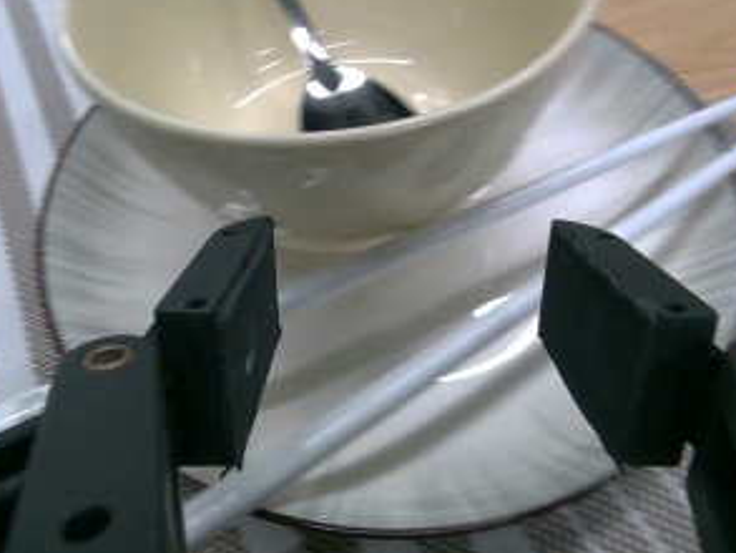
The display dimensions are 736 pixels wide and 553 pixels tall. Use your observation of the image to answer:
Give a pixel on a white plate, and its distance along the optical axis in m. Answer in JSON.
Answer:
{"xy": [121, 247], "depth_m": 0.153}

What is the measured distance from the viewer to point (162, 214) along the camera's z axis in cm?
16.5

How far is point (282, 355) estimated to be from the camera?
143mm

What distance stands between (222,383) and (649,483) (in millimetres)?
110

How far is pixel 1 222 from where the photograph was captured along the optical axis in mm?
179

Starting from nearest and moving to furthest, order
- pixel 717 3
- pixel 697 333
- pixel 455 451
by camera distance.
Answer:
pixel 697 333 < pixel 455 451 < pixel 717 3

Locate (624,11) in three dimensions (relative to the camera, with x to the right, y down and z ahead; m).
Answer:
(0.111, -0.115, 0.231)

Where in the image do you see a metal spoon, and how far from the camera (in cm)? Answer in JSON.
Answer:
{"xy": [347, 99], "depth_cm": 15.0}

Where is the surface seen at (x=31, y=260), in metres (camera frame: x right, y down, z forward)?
(-0.105, -0.005, 0.171)

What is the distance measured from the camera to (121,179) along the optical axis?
0.533 ft

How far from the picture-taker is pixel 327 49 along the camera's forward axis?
175 mm

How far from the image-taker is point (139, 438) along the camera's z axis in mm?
58

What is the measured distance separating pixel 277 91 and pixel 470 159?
9.9 centimetres

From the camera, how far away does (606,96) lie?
0.174m

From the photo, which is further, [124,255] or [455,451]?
[124,255]

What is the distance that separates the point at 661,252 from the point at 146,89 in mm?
146

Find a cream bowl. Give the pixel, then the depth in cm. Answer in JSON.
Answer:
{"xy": [373, 179], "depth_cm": 10.1}

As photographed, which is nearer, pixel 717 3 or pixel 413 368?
pixel 413 368

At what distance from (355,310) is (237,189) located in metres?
0.056

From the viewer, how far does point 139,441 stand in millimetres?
58
